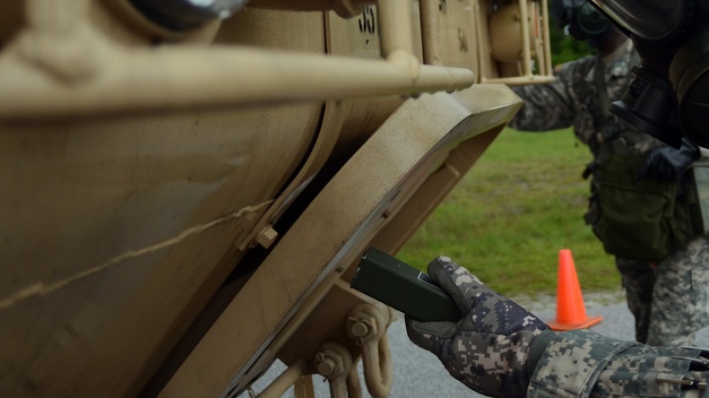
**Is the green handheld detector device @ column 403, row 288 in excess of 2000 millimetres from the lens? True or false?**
false

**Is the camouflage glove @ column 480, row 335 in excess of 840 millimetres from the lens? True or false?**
true

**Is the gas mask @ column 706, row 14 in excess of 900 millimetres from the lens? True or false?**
true

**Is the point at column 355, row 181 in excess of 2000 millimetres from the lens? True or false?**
false

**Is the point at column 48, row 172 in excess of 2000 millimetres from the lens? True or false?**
false

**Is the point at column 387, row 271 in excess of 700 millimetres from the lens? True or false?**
true

